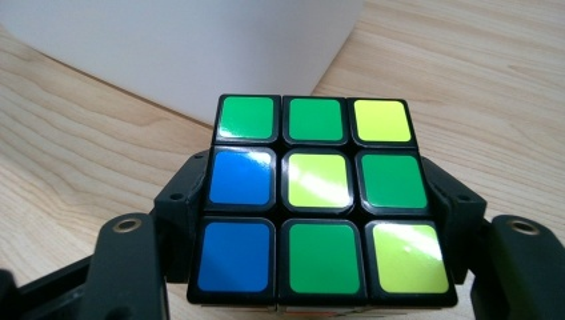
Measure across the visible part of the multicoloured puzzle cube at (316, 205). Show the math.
Real size ≈ 6.1 cm
Opposite edges: (202, 202), (432, 209)
Size in the image = √((432 − 202)² + (209 − 202)²) = 230 px
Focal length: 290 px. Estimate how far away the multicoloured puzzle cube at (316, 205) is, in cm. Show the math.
Depth = focal length × real size / size in the image = 290 × 6.1 / 230 = 7.7 cm
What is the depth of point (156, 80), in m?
0.160
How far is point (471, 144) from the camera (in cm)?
18.2
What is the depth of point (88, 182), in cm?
17.0
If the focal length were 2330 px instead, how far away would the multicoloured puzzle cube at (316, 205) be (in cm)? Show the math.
Depth = focal length × real size / size in the image = 2330 × 6.1 / 230 = 61.8 cm
